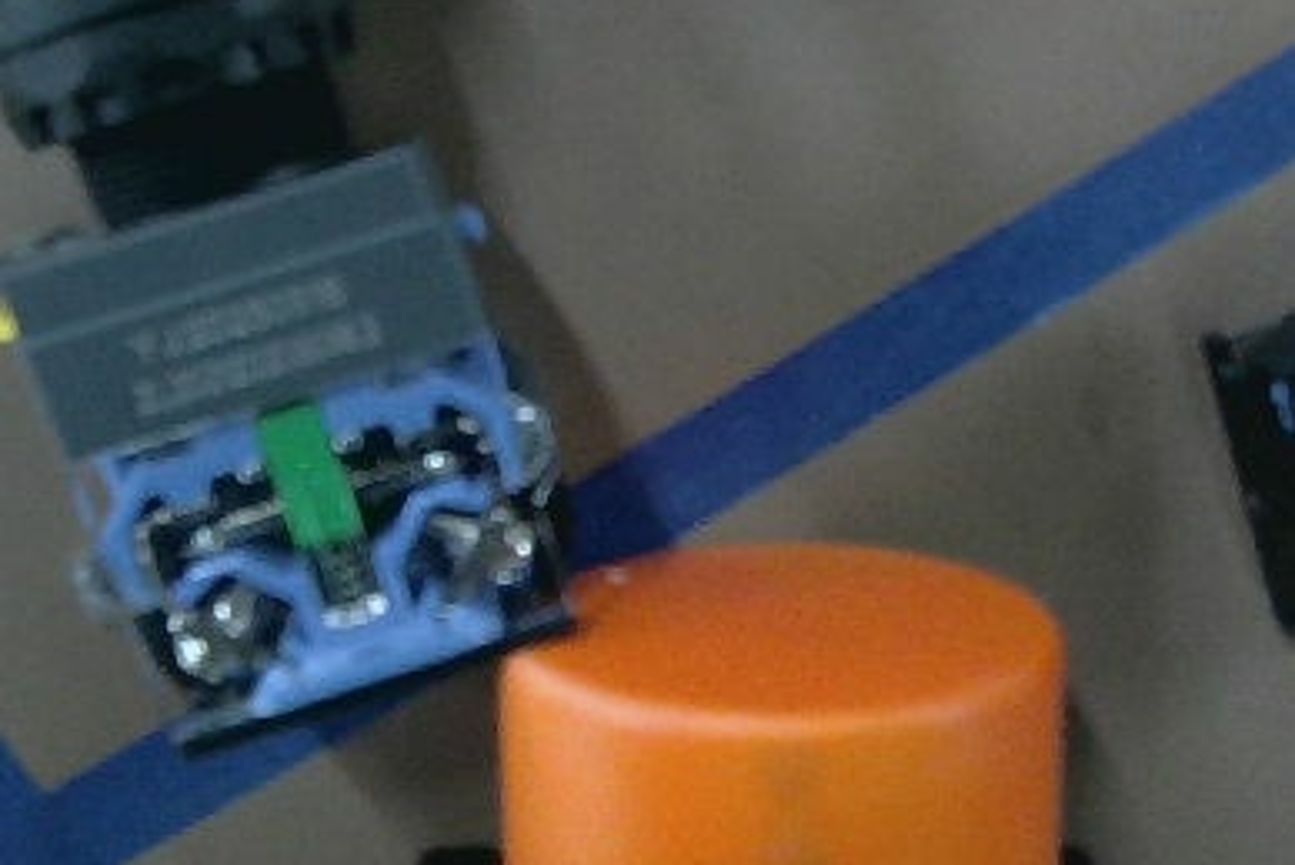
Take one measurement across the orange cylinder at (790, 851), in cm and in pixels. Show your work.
Actual span ≈ 4.7 cm
Edges: (502, 851), (1059, 851)
Span in the image = 1059 - 502 = 557 px
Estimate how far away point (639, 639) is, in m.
0.13
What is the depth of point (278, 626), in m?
0.13
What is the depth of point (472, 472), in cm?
12.9
